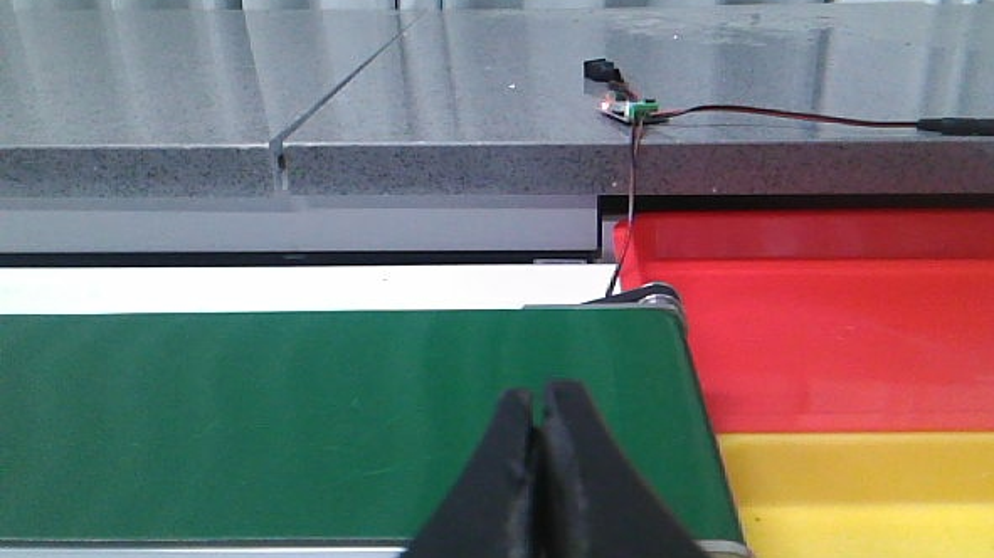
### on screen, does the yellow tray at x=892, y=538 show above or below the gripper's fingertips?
below

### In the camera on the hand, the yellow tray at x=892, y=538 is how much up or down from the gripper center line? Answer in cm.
down: 17.6

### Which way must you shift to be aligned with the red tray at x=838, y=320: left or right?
right

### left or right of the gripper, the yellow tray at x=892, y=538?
right

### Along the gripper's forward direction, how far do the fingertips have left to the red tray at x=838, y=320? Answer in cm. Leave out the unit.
37.0

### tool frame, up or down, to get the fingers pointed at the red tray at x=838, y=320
down

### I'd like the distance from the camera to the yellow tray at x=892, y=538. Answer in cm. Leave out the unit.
35.1

